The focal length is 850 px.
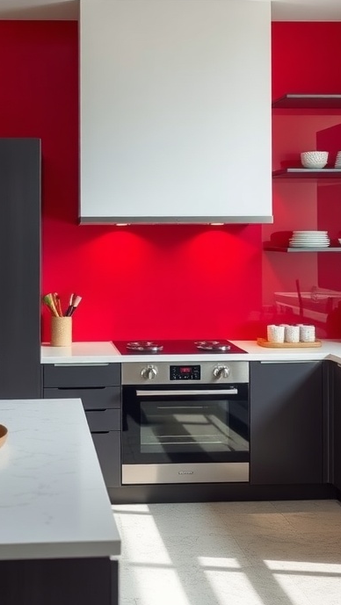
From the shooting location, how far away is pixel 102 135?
467cm

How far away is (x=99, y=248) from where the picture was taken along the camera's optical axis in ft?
16.9

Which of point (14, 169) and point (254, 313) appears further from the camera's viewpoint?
point (254, 313)

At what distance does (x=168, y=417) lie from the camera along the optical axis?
4.68m

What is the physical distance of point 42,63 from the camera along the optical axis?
16.6 ft

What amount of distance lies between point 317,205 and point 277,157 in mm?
389

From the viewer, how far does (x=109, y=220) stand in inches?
186

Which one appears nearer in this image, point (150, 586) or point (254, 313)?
point (150, 586)

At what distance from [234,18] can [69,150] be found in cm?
125

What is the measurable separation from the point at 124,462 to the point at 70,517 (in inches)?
111

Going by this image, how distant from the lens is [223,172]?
15.6 ft

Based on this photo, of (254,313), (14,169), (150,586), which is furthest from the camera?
(254,313)

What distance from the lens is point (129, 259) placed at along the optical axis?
204 inches

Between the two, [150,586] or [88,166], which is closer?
[150,586]

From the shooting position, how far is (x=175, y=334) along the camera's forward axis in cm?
525

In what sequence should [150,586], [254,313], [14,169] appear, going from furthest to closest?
[254,313]
[14,169]
[150,586]

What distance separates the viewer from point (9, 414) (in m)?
3.01

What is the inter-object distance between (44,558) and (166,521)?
268 centimetres

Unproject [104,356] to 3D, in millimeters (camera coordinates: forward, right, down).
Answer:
(4574, -356, 291)

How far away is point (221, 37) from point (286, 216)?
3.82 ft

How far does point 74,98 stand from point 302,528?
2.79 metres

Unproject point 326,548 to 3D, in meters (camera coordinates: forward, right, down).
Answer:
(4.09, 0.73, 1.15)

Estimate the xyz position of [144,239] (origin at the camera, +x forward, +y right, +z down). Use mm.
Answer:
(5175, -158, -387)
